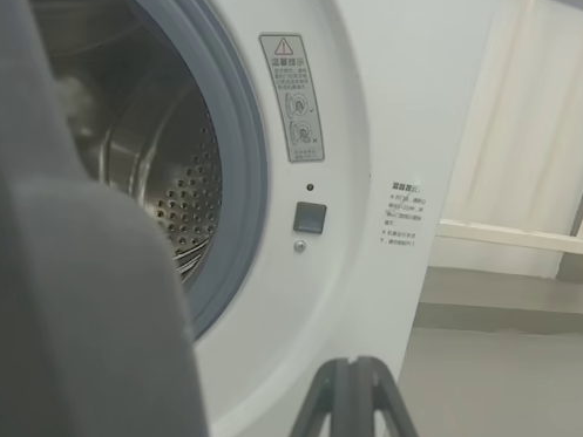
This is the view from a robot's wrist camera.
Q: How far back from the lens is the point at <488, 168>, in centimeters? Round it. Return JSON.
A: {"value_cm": 147}
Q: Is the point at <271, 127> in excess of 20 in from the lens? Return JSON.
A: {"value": false}
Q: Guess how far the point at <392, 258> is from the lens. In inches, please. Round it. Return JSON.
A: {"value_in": 17}
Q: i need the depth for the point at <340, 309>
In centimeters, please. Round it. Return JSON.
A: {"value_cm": 43}
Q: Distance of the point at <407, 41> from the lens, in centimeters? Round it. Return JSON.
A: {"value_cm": 38}
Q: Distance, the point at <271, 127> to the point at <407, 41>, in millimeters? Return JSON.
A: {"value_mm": 103}
